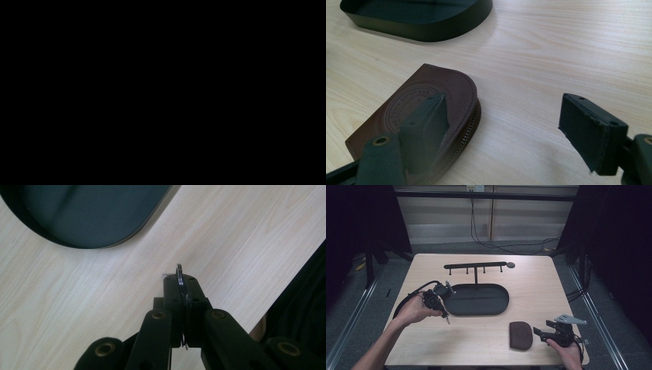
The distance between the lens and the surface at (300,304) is 10.6 inches.
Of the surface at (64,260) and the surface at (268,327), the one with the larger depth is the surface at (268,327).
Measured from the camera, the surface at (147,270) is 8.0 inches away.
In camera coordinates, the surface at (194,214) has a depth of 7.8 inches.
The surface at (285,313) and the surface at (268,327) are 1.4 inches apart.
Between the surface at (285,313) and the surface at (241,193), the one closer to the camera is the surface at (241,193).
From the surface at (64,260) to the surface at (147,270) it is 3.8 inches.
